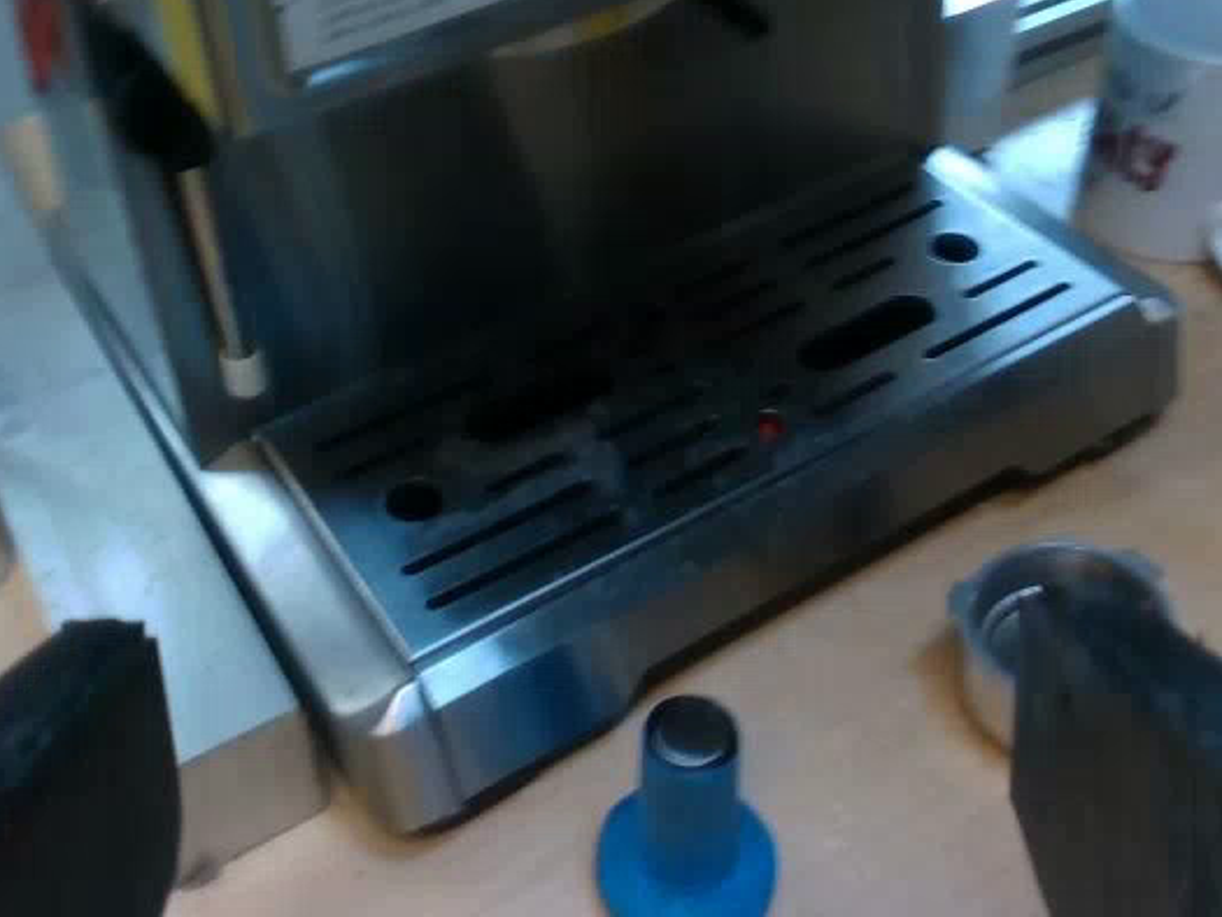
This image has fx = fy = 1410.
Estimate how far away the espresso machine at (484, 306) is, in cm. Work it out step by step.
True size: about 37.9 cm
Edge pixels: (91, 318), (1159, 288)
Size in pixels = sqrt((1159 - 91)^2 + (318 - 288)^2) = 1068 px
Distance = focal length * true size / size in pixels = 1410 * 37.9 / 1068 = 50.0 cm
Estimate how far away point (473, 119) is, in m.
0.443
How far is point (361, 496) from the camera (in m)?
0.438
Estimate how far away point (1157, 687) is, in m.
0.097
